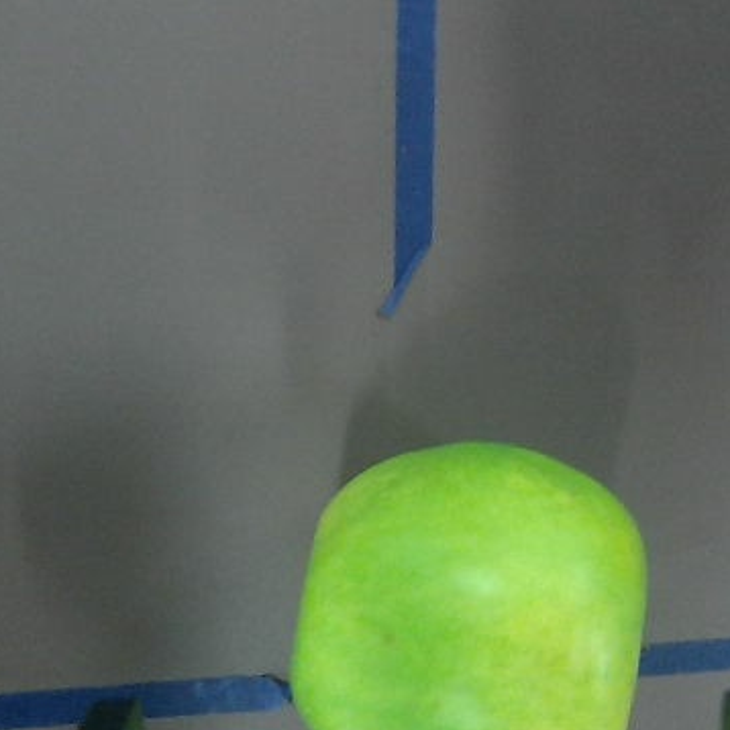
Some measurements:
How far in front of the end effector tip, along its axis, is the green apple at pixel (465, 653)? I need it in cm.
2.3
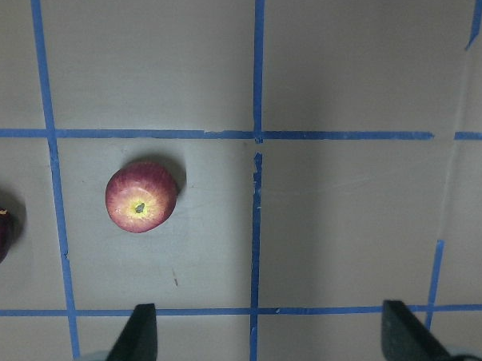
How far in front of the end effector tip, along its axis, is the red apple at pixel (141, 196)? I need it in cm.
22.5
